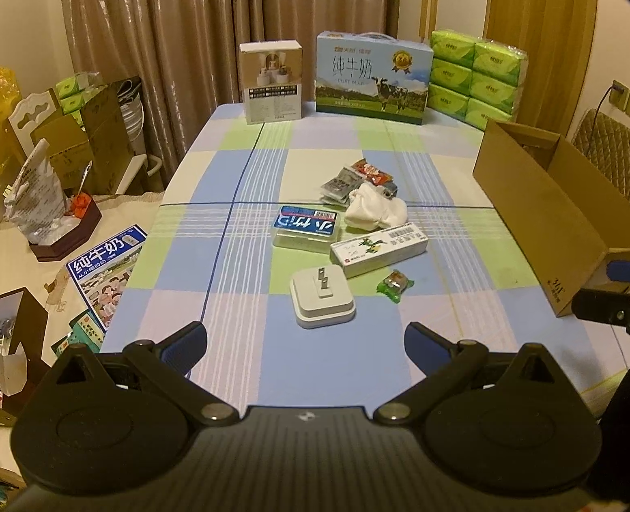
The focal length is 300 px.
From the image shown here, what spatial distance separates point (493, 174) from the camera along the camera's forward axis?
0.472 m

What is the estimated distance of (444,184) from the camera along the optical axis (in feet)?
1.712

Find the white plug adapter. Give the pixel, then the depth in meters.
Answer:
[321, 296], 0.314 meters

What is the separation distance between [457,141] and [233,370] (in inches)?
27.27

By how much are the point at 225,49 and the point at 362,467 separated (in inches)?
66.45

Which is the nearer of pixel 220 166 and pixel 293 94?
pixel 220 166

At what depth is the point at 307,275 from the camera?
336 mm

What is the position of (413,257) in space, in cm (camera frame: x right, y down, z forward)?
(13.5, 0.2, 40.0)

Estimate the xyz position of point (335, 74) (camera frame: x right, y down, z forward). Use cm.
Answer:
(5.2, -43.9, 64.0)

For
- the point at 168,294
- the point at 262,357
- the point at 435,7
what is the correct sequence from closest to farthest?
the point at 262,357, the point at 168,294, the point at 435,7

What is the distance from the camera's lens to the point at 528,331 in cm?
31.1

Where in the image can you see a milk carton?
[373, 89]

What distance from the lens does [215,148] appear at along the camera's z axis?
1.938 feet

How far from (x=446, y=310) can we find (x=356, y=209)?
18.0cm

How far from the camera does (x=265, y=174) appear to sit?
0.524 m

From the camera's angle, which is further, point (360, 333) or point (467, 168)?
point (467, 168)

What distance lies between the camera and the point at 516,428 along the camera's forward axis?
4.7 centimetres

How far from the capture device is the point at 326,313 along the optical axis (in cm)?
31.4

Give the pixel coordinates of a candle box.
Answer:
[272,89]

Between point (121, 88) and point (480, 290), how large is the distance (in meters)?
1.662
